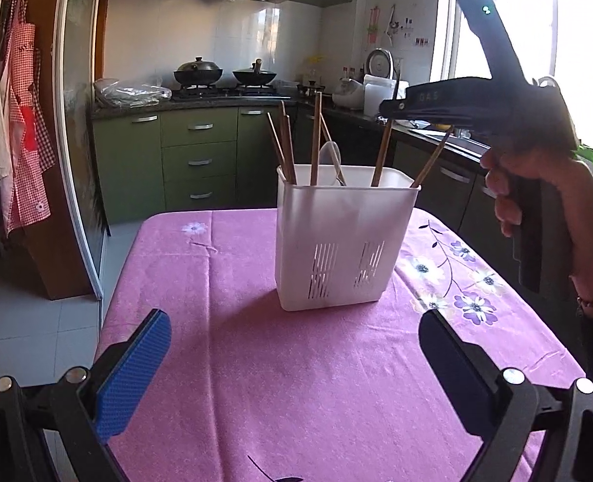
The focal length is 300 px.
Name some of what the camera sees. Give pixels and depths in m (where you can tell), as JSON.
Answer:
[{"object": "pink flowered tablecloth", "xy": [297, 397], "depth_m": 0.247}, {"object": "chopstick", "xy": [382, 154]}, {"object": "white slotted utensil holder", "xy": [343, 238], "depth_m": 0.296}]

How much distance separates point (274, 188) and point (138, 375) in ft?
6.612

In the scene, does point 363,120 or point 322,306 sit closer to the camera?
point 322,306

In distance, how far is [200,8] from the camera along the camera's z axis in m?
1.575

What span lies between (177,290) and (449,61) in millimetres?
1906

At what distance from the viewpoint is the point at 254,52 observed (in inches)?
76.33

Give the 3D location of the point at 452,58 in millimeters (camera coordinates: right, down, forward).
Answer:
(958, -1098, 1389)

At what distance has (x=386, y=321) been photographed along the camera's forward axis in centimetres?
33.9

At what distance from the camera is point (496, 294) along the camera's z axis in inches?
15.33

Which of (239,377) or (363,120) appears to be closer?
(239,377)

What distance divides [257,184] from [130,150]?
33.89 inches

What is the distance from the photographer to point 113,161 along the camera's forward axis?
1.435m

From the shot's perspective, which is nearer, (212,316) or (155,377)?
(155,377)

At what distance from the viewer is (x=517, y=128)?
0.421ft

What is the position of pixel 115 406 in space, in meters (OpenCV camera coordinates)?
(-0.052, 0.049, 0.065)

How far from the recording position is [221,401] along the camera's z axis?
23.4 cm

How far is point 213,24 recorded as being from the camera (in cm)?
168.5

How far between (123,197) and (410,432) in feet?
6.008
